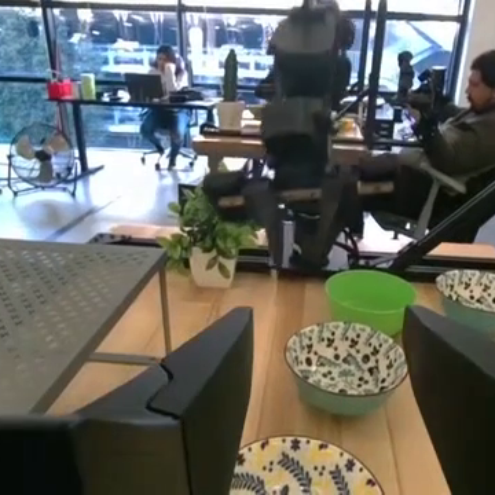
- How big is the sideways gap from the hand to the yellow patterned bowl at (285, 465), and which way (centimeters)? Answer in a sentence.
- Taken left-right from the claw, the yellow patterned bowl at (285, 465) is located 1.5 cm left.
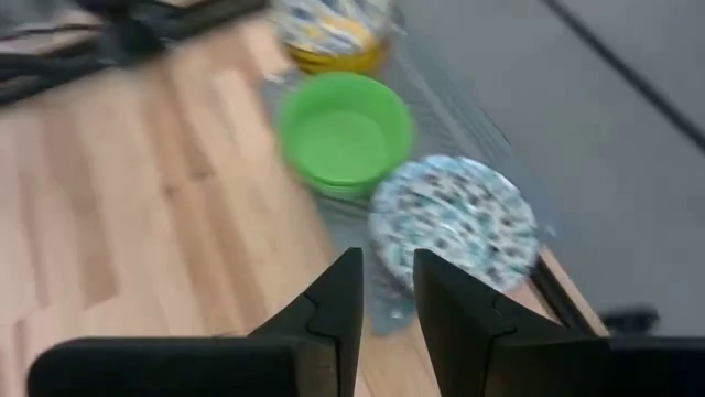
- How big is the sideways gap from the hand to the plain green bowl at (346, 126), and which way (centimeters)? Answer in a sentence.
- Taken left-right from the claw, the plain green bowl at (346, 126) is located 1.9 cm left.
